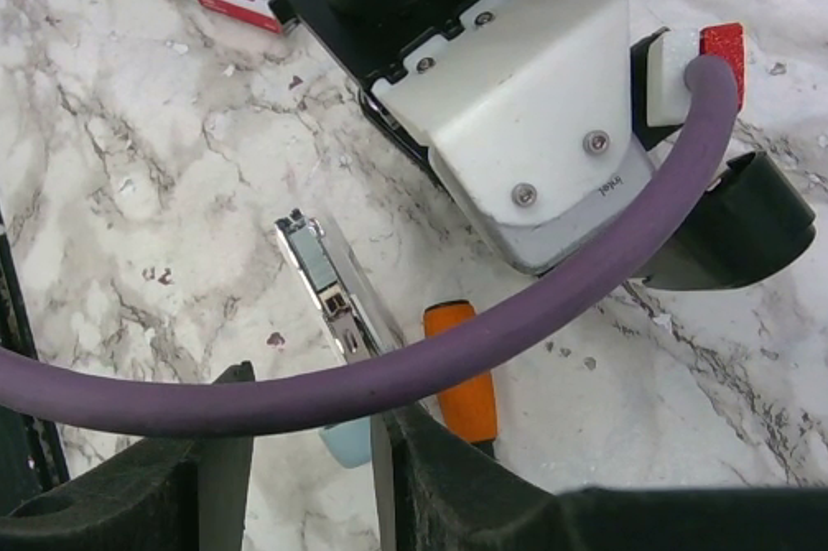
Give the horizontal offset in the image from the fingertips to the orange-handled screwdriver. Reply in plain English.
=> I'd say 6.6 centimetres to the right.
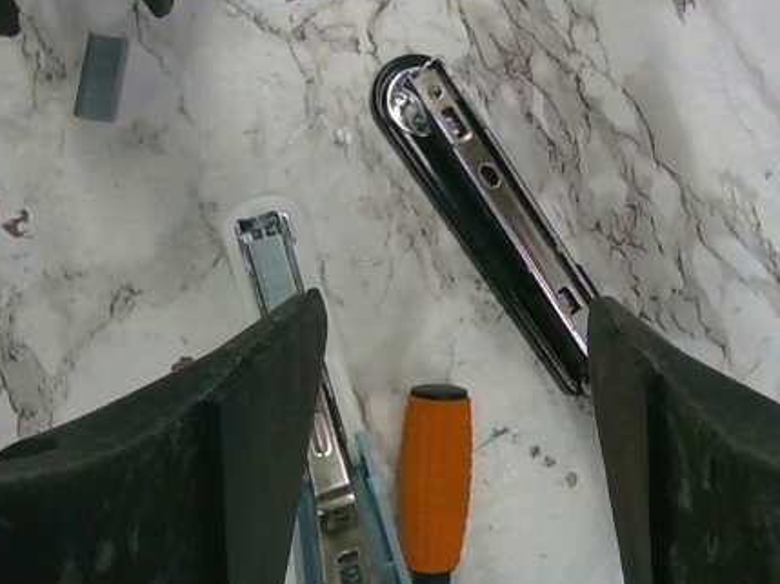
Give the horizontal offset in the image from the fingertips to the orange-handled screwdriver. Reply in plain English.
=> I'd say 1.0 centimetres to the left.
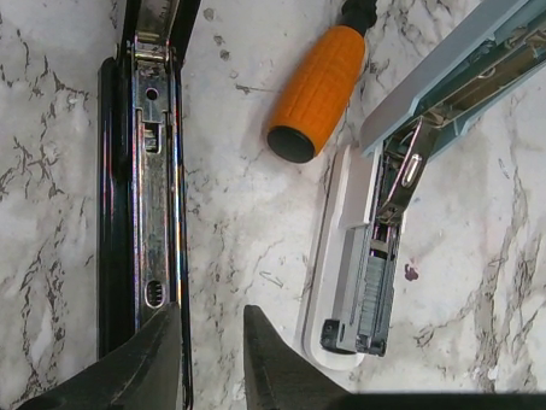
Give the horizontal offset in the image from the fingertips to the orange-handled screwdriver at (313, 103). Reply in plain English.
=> I'd say 4.0 centimetres to the right.
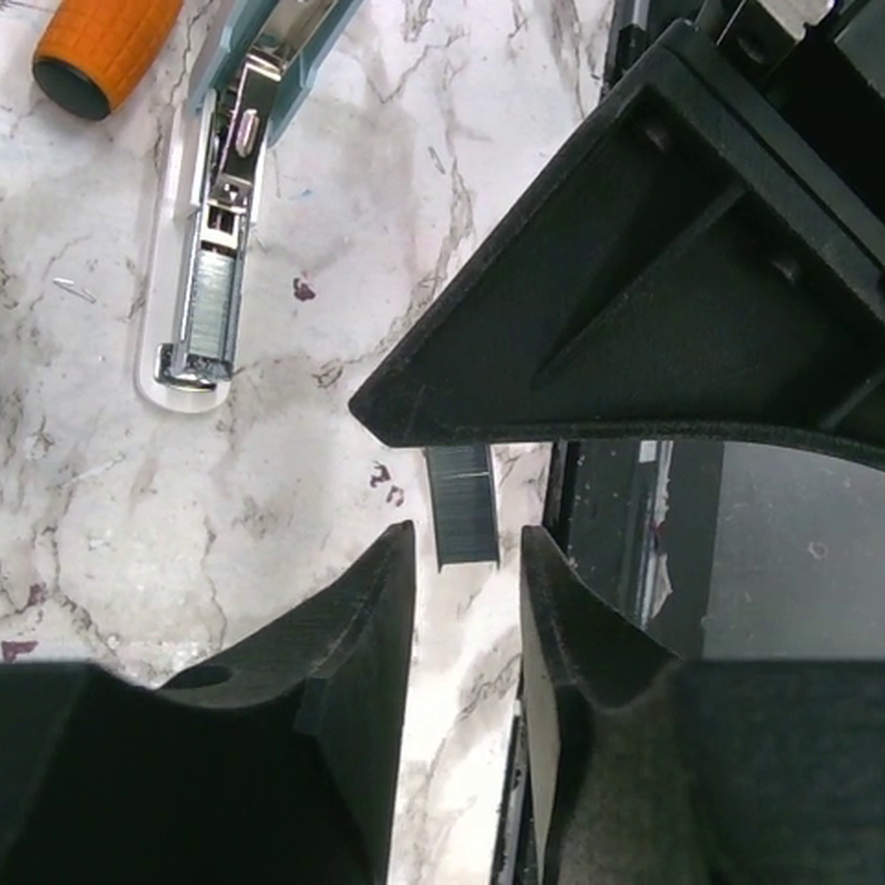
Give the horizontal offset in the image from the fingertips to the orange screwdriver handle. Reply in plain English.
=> I'd say 10.9 centimetres to the left.
